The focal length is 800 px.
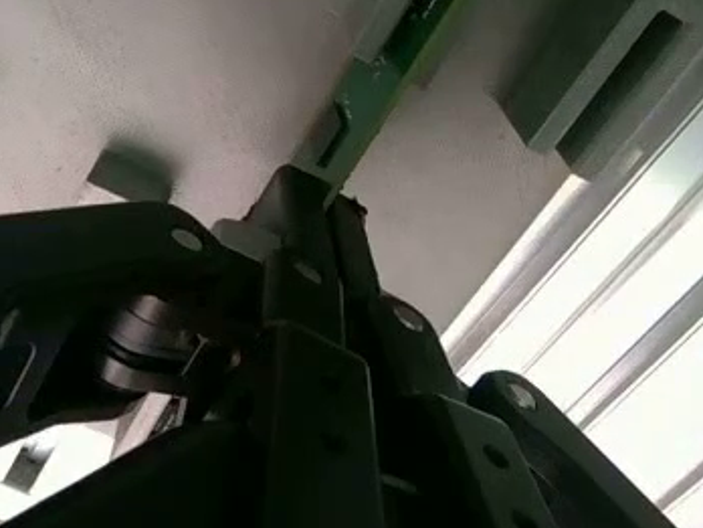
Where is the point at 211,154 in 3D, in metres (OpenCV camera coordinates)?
(-0.030, -0.023, 0.166)

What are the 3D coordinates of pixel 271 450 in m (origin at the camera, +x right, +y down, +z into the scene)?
(-0.008, 0.018, 0.076)

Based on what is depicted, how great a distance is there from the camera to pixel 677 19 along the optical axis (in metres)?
0.139

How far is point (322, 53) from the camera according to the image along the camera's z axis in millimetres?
157

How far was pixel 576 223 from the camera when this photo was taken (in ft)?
0.625

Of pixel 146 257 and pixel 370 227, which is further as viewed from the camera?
pixel 370 227

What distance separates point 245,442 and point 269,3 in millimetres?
96

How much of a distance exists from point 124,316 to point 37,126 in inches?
2.94

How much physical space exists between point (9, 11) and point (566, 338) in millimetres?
150

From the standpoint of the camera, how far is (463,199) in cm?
17.6

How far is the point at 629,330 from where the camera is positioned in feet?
0.681

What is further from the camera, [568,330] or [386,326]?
[568,330]

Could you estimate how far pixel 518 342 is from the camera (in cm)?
20.8

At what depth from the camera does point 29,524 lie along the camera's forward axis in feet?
0.209

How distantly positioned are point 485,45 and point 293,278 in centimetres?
7.1

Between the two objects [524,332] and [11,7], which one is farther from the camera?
[524,332]

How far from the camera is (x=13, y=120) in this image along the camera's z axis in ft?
0.520

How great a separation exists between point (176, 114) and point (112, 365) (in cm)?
7.3

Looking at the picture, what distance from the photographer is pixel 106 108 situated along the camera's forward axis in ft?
0.521

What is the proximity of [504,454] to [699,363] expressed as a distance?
0.137m

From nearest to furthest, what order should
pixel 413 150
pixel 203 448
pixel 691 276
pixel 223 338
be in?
pixel 203 448 < pixel 223 338 < pixel 413 150 < pixel 691 276

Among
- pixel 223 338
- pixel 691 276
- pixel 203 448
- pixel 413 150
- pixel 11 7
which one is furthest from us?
pixel 691 276

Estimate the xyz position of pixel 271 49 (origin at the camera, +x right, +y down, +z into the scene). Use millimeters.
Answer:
(-16, -42, 156)
